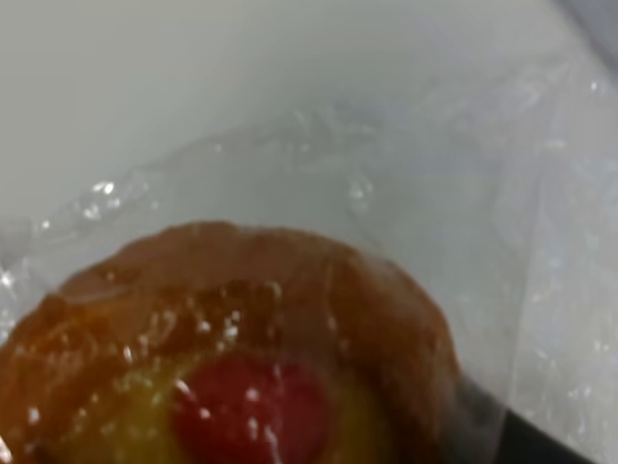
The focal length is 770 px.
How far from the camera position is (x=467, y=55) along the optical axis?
454mm

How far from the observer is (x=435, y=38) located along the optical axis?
1.493ft

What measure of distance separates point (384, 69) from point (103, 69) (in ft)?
0.52

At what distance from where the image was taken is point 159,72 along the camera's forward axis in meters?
0.42

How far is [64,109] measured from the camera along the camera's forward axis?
0.41m

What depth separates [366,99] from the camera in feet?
1.44

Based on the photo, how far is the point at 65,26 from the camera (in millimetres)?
425

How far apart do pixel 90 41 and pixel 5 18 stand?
46mm

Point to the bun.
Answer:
(221, 408)

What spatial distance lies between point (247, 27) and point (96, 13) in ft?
0.27

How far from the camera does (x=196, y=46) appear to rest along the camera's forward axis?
0.43 m

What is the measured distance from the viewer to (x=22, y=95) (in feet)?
1.33

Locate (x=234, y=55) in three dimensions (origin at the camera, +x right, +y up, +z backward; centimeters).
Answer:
(-4.2, 9.9, -43.3)

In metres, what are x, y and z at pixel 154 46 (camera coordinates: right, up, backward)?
(-0.086, 0.103, -0.428)

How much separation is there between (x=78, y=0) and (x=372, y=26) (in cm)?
16.7
